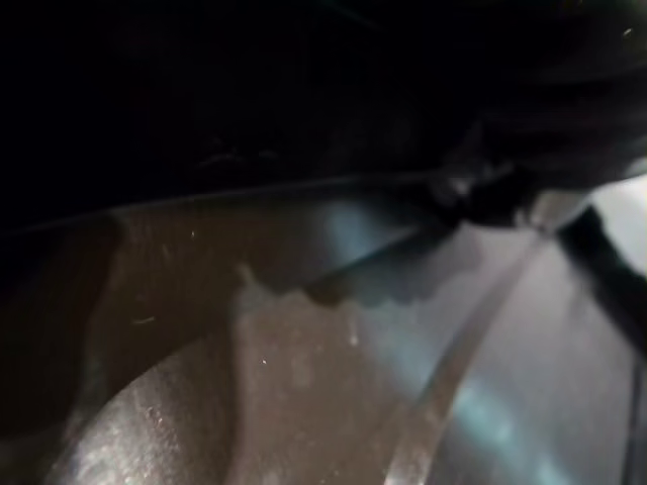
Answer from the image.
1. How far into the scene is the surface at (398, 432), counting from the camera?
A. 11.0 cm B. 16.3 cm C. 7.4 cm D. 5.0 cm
A.
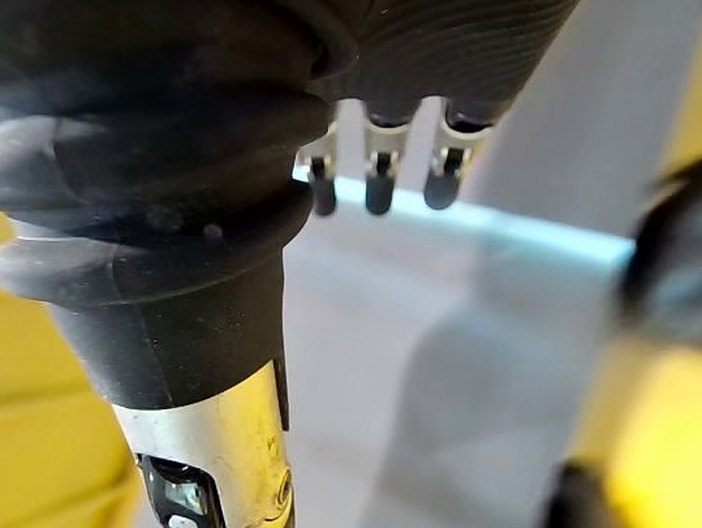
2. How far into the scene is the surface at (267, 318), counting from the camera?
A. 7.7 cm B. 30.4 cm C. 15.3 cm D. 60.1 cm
A.
